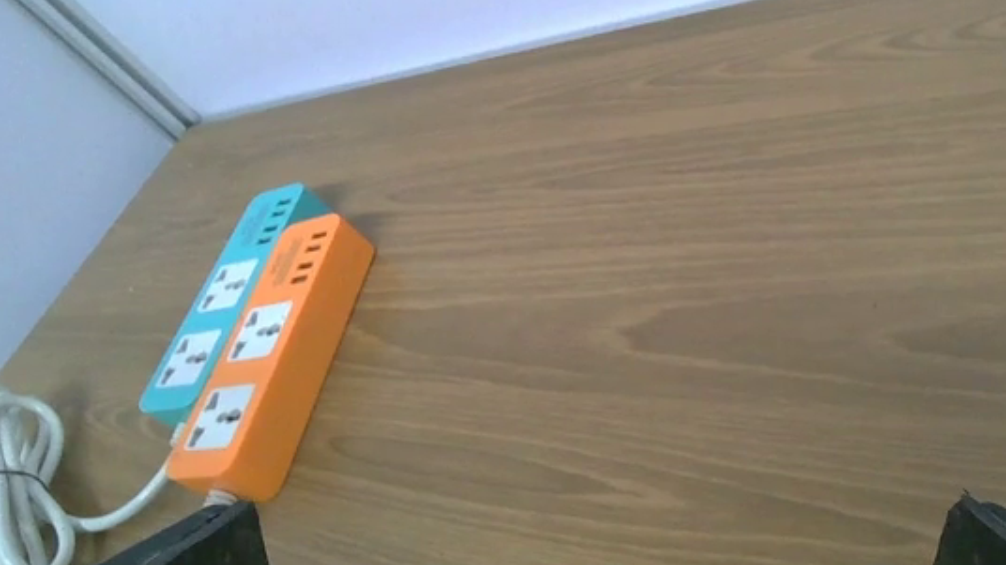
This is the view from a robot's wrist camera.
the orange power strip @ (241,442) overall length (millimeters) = 156
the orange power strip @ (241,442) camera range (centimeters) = 34
